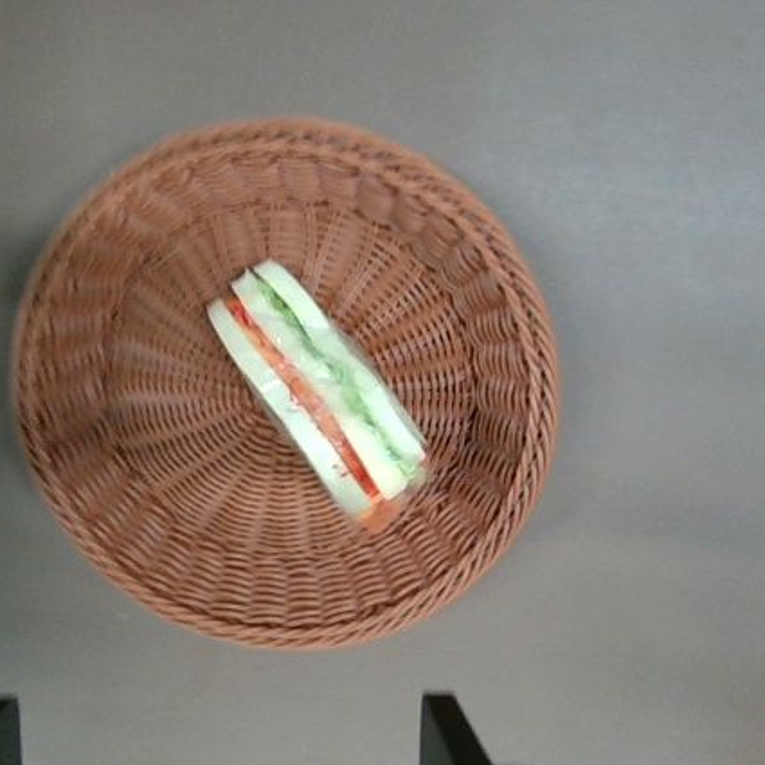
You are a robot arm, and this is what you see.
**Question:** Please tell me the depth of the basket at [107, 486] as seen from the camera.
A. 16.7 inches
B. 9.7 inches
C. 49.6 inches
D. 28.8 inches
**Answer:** A. 16.7 inches

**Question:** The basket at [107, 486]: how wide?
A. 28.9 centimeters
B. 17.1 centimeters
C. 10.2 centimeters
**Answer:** A. 28.9 centimeters

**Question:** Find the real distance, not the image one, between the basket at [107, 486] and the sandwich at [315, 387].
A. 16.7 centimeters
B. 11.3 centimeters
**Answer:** A. 16.7 centimeters

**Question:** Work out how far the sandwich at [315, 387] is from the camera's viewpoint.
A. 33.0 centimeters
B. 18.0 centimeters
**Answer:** A. 33.0 centimeters

